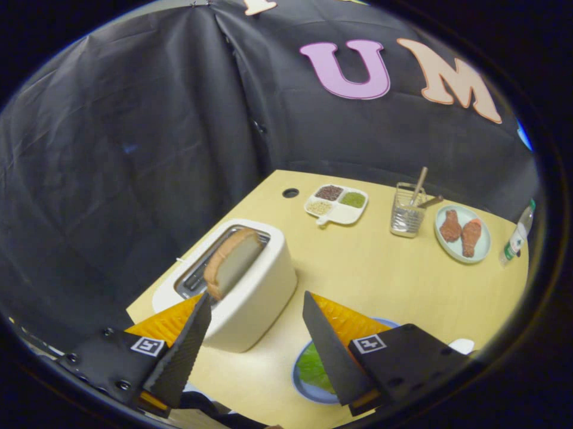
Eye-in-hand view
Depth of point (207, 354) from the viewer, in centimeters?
Close to 25.3 centimeters.

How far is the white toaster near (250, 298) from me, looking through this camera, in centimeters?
Roughly 20.4 centimeters.

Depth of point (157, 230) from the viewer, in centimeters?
60.2 centimeters.

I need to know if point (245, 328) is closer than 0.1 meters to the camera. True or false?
False

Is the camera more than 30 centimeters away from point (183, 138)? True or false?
True

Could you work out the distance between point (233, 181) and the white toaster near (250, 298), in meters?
Just about 0.707 meters.

